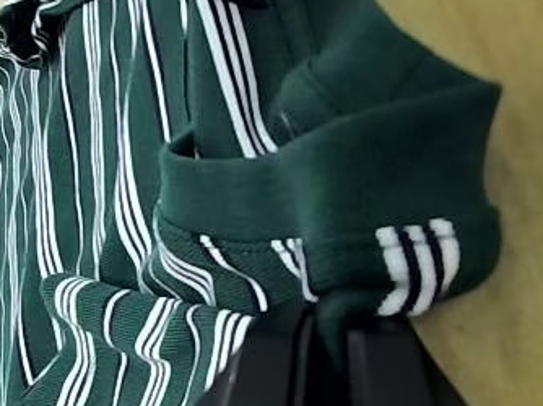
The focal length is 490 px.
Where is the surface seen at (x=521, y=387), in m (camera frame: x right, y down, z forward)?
(0.048, 0.036, 0.088)

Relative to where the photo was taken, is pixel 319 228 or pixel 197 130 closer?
pixel 319 228

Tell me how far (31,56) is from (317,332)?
261mm

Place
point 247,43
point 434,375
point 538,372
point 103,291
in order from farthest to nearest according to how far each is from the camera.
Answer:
1. point 103,291
2. point 247,43
3. point 538,372
4. point 434,375

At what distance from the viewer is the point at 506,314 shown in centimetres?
9.2

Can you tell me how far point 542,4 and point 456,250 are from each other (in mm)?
58

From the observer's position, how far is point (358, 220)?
8.1cm

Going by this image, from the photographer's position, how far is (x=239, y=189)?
4.63 inches

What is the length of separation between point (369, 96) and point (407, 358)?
54 mm

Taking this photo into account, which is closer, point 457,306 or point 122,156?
point 457,306

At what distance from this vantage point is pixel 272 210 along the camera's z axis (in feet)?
0.366

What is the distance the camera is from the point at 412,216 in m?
0.081

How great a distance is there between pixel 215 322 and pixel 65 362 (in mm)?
93

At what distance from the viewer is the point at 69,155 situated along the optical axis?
0.756 ft

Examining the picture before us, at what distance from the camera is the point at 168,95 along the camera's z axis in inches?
7.35

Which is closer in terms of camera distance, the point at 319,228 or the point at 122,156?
the point at 319,228

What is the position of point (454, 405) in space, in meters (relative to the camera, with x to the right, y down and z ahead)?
(0.024, 0.027, 0.061)

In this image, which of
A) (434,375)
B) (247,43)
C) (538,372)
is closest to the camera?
(434,375)

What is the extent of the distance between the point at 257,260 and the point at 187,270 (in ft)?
0.075

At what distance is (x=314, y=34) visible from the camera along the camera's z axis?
0.393ft

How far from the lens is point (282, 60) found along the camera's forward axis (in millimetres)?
124

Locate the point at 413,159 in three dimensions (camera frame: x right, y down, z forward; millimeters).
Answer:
(25, -7, 85)

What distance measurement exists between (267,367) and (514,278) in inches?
2.16
